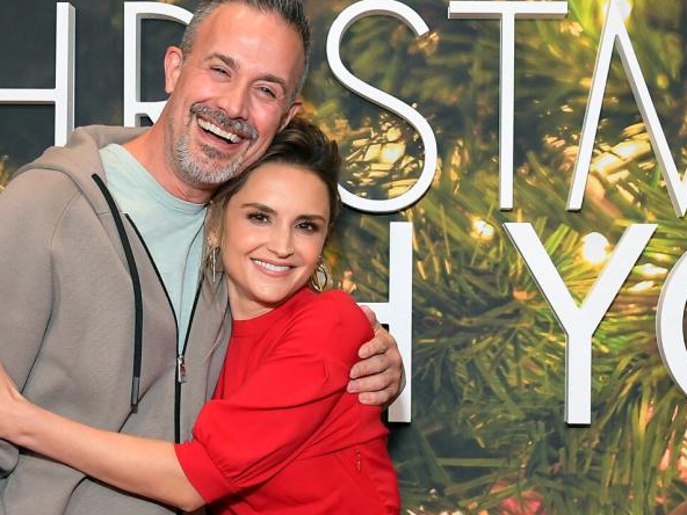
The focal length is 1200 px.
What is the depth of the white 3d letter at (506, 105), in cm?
225.2
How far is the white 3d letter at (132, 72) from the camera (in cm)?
225.2
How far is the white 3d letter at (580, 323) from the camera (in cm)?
223.4
